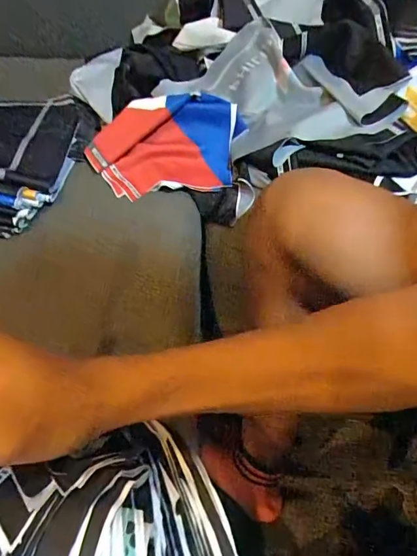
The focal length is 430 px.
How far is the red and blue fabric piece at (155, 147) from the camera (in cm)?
50.4
